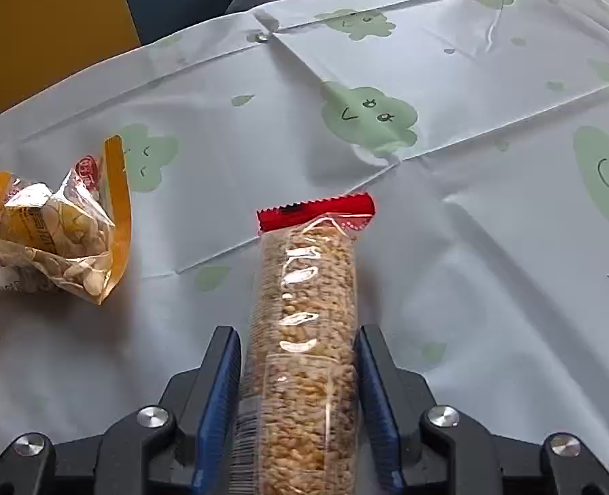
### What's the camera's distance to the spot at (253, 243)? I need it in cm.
16.1 cm.

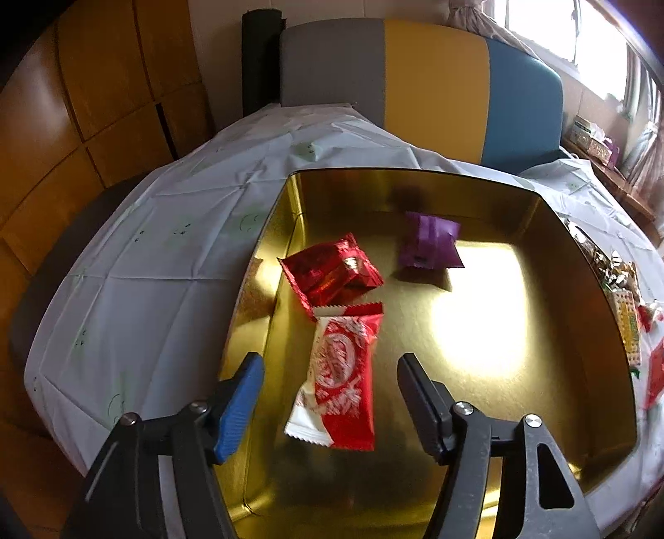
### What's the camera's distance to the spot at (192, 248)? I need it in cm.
25.5 cm.

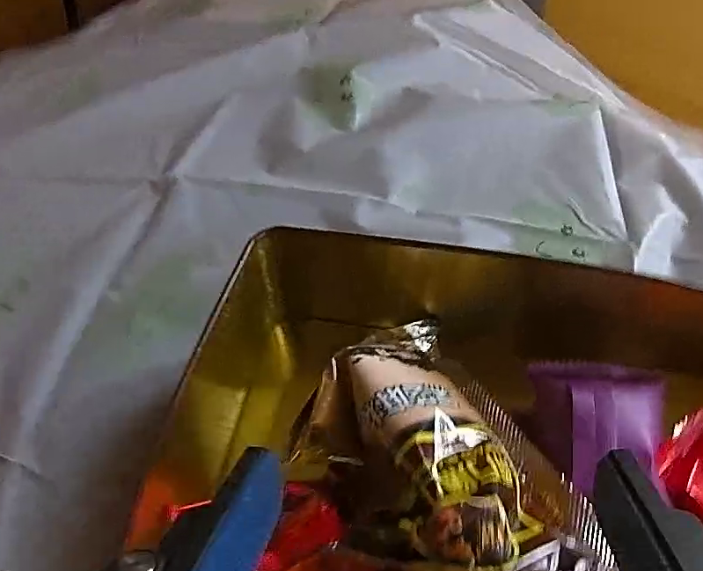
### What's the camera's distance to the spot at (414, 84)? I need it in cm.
33.0 cm.

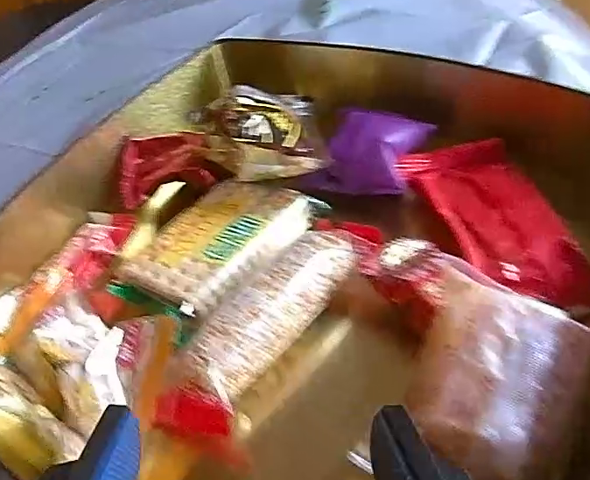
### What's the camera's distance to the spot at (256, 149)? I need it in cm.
29.1 cm.

